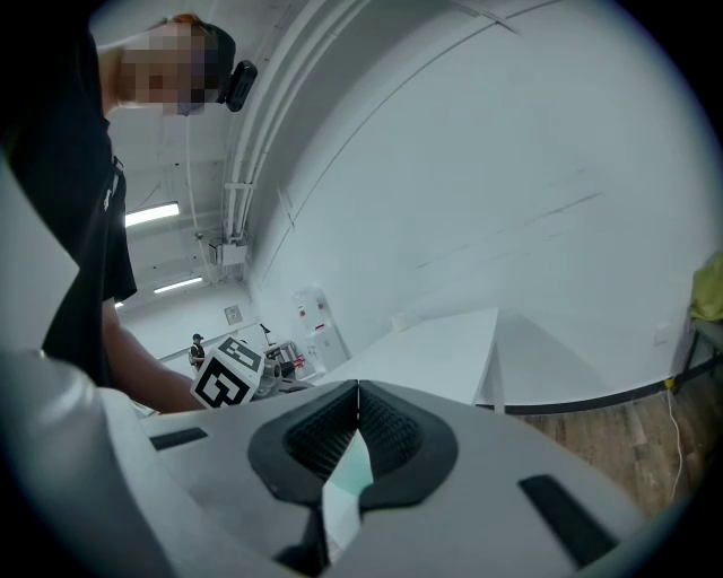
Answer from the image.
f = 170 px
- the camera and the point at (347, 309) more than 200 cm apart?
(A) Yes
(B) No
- (B)
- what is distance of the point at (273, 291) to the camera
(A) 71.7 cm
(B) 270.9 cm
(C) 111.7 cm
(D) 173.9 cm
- (B)
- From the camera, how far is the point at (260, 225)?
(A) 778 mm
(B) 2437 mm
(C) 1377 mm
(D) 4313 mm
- (B)
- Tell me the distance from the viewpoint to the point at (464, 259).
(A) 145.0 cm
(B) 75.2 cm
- (B)
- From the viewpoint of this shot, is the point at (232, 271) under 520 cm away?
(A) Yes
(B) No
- (A)
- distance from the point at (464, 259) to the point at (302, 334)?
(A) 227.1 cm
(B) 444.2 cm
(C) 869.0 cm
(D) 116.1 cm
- (A)
